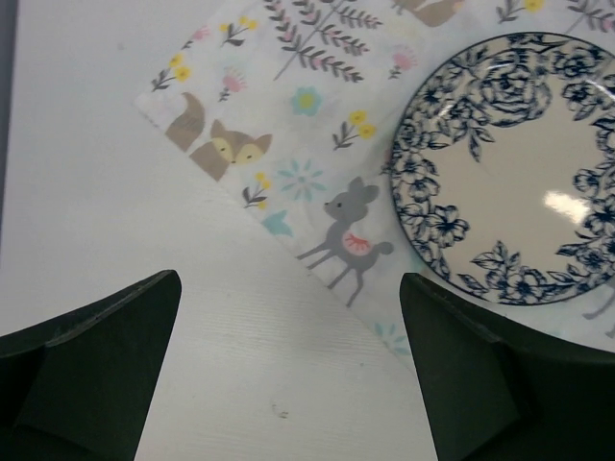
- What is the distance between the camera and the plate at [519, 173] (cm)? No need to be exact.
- 31cm
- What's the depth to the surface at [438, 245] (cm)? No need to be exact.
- 31cm
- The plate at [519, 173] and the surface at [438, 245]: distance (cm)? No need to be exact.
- 9cm
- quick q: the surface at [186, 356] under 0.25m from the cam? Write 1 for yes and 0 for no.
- 0
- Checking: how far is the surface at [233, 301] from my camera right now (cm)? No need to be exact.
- 34cm
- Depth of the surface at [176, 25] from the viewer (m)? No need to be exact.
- 0.33m
